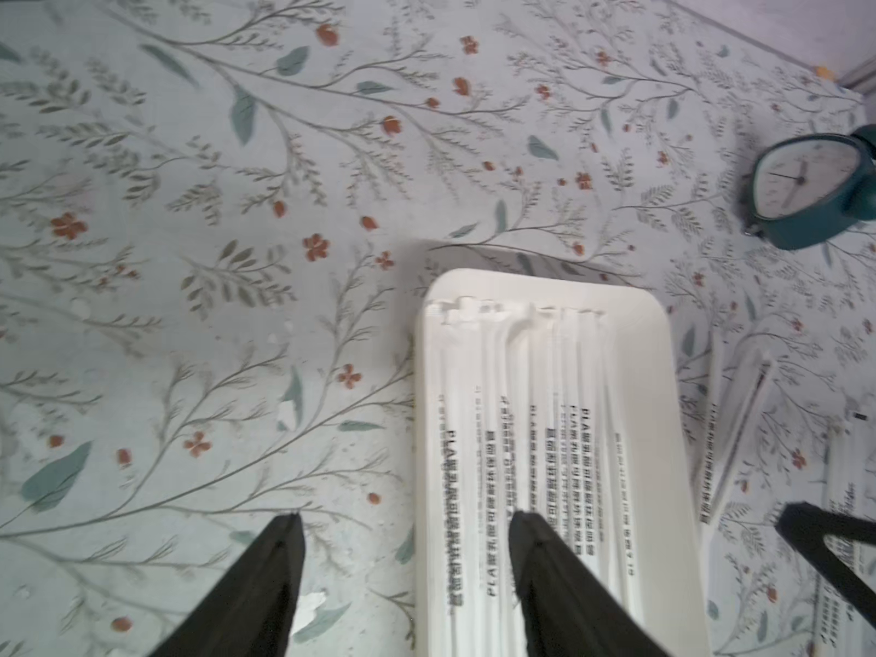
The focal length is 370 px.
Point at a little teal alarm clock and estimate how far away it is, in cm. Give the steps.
Location: (819, 188)
Opposite edges: (827, 133), (852, 224)
Size in the image = √((852 - 827)² + (224 - 133)²) = 94 px
Real size ≈ 7.9 cm
Distance from the camera = focal length × real size / size in the image = 370 × 7.9 / 94 = 31.1 cm
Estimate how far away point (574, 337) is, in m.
0.267
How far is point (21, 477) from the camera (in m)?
0.167
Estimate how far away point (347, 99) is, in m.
0.254
